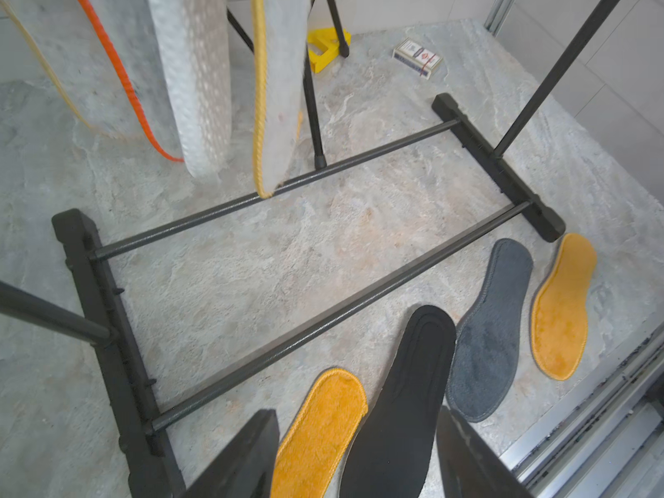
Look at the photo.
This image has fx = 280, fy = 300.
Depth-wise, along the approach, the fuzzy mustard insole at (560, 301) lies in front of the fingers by 0.27 metres.
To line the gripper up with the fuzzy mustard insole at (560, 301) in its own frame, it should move 0.29 metres to the right and 0.14 metres down.
